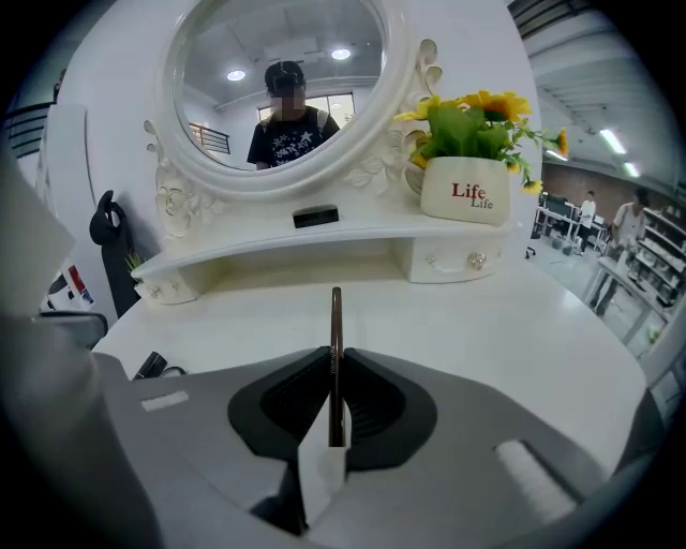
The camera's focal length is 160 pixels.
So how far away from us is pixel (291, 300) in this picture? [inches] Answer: Approx. 8.9 in
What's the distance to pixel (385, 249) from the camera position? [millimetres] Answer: Approx. 308 mm
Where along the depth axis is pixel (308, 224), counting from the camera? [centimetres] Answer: Approx. 21.4 cm
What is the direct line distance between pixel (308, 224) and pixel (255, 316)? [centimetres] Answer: Approx. 14.6 cm
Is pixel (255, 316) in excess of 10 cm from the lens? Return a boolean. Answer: True
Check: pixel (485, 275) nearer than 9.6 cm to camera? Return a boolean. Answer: False
